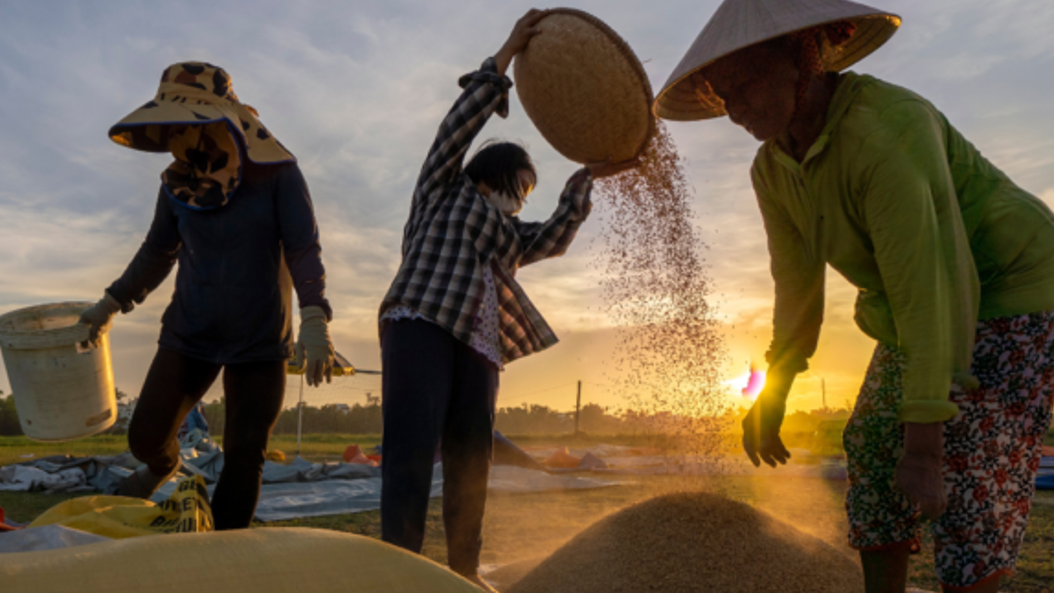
Depth to the pile of rice grain at (707, 571), please. (in m) 2.36m
Next, the distance between the conical straw hat at (762, 26) and the pile of rice grain at (707, 571). (in m) 1.33m
